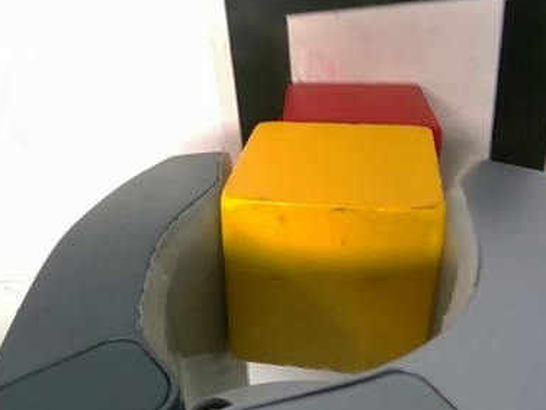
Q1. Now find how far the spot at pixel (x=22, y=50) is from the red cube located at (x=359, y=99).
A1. 10.8 centimetres

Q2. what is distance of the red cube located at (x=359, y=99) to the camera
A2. 16.5 centimetres

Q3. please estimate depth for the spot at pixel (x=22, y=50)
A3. 17.8 centimetres

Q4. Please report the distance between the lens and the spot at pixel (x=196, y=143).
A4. 19.1 centimetres

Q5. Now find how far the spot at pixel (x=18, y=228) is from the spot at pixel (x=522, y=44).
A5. 18.4 centimetres

